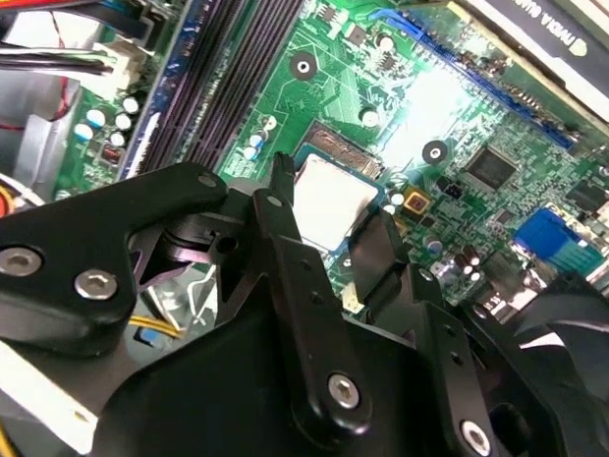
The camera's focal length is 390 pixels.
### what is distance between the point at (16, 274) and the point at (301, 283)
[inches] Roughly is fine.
2

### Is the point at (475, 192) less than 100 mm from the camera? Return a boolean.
false

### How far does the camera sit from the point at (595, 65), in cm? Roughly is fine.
10

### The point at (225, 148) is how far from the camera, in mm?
184

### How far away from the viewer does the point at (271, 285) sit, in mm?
86

